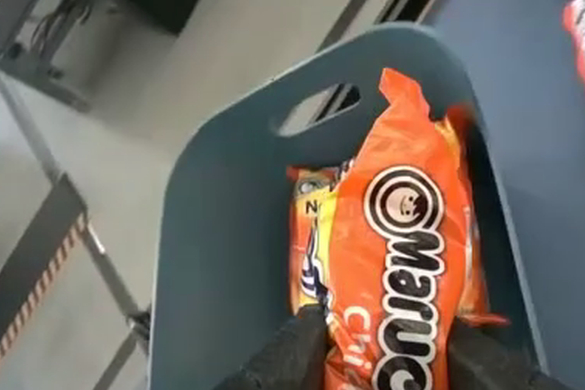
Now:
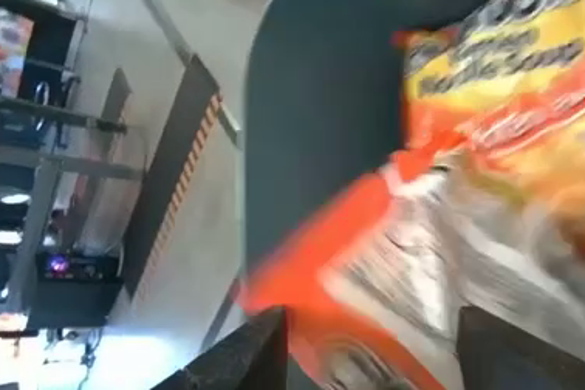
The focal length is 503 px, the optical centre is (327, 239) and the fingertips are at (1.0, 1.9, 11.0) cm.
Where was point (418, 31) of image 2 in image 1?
[304, 169]
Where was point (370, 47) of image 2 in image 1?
[268, 175]
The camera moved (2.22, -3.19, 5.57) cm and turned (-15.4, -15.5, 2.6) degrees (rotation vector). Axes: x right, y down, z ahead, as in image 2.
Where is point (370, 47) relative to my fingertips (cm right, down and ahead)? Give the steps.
In image 1: (268, 175)
Lens distortion: small
With the camera's turn undone = (268, 175) rotated by (15.4, 15.5, -2.6) degrees = (400, 28)
Shift in x = 400 − 370 = 30 px
Pixels from centre = 400 − 327 = 73 px
Depth = (focal length × move right − pixels from centre × move ahead) ÷ shift = (503 × 2.22 − 73 × 5.57) ÷ 30 = (1116.66 − 406.61) ÷ 30 = 710.05 ÷ 30 = 23.7 cm
Right of the camera = (x − centre x) × depth ÷ focal length = (370 − 327) × 23.7 ÷ 503 = 2.0 cm
Down from the camera = (y − centre y) × depth ÷ focal length = (47 − 239) × 23.7 ÷ 503 = -9.0 cm
Offset = (right, down, depth) − fingertips = (2.0, -9.0, 23.7) − (1.0, 1.9, 11.0) = (1.0, -10.9, 12.7) cm
Is that point where the fingertips would close? no
